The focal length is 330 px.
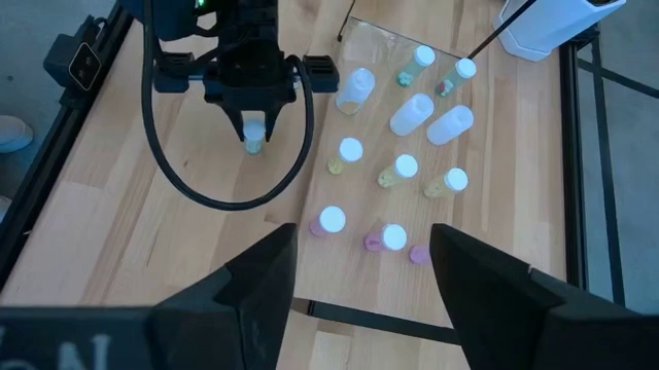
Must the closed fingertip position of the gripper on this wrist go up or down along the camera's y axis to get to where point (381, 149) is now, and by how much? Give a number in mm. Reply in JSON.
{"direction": "up", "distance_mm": 63}

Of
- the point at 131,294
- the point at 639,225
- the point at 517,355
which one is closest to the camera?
the point at 517,355

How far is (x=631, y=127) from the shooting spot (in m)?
2.018

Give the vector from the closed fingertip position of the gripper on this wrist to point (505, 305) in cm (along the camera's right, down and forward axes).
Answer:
(2.6, 0.7, -4.1)

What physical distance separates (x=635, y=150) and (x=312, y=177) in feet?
7.953

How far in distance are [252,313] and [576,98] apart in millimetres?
745

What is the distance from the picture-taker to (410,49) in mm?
504

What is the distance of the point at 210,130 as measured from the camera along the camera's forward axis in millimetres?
435

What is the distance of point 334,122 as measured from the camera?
437 mm

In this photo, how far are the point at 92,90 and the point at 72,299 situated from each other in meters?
0.244

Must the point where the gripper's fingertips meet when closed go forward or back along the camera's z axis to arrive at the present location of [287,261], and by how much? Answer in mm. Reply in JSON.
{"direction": "back", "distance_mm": 18}

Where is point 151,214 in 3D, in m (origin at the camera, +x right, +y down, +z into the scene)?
(-0.209, 0.036, 0.390)

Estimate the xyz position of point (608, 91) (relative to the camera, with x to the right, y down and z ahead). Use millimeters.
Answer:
(1731, -568, 2054)

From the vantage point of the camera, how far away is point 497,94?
1.929 ft

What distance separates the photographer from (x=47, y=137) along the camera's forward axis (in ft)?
1.252

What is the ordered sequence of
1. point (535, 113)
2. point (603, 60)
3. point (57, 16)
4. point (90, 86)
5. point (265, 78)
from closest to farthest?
point (265, 78) < point (90, 86) < point (535, 113) < point (57, 16) < point (603, 60)

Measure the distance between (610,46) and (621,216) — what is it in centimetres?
119.0

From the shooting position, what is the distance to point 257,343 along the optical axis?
0.235 ft

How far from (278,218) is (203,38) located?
27.6cm

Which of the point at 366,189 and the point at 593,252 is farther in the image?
the point at 593,252

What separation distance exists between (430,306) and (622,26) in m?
2.951

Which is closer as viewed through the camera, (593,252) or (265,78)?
(265,78)

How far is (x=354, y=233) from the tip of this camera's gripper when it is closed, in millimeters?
296

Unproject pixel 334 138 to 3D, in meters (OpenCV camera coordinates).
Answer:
(0.006, -0.058, 0.430)

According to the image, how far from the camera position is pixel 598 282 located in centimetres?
162.6

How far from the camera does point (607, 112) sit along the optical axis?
2.000m

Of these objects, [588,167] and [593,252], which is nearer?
[593,252]
